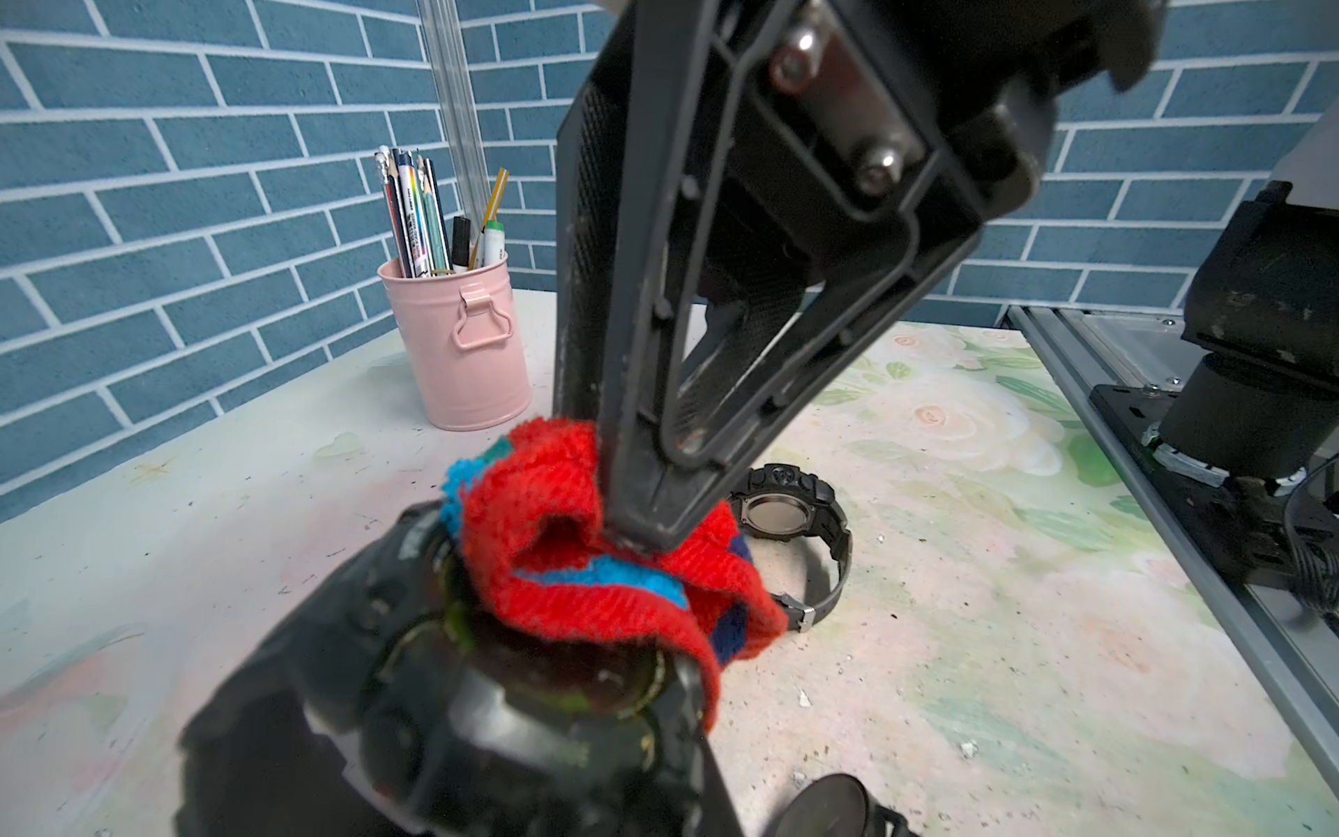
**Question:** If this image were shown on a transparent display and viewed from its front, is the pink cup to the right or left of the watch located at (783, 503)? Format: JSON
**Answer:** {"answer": "left"}

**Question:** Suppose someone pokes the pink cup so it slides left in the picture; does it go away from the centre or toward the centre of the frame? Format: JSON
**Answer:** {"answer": "away from the centre"}

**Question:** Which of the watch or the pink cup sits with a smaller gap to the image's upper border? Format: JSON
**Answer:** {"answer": "the pink cup"}

